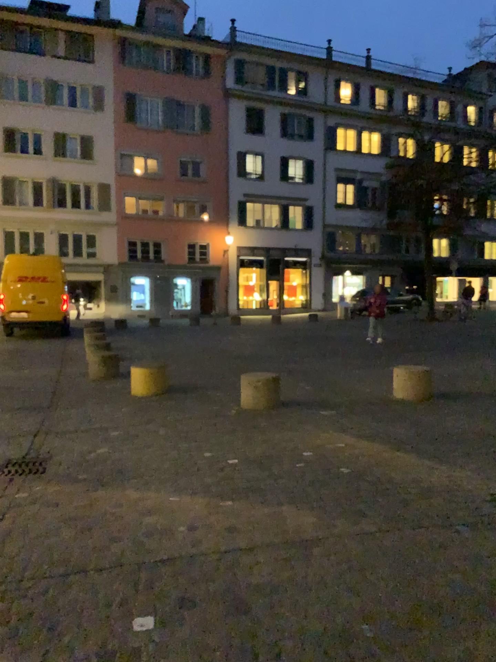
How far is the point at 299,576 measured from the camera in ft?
8.70

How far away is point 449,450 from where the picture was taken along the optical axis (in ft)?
16.1

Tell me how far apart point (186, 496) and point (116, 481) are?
0.65 meters

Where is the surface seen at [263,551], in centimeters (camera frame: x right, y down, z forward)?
(9, 121, 293)

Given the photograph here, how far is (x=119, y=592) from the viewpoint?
2539 millimetres

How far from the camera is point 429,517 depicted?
3.40m

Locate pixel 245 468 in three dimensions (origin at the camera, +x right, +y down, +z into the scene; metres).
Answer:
(-0.01, 1.13, 4.33)

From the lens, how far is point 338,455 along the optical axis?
4.65m

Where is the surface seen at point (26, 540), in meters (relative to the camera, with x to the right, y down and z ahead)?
(-1.26, 1.23, 3.14)

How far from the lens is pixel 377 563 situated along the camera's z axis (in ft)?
9.10

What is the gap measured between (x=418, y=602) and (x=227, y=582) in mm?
868

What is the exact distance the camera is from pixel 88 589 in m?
2.57

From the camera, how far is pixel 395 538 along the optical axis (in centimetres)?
308

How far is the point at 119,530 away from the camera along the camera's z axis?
3238mm
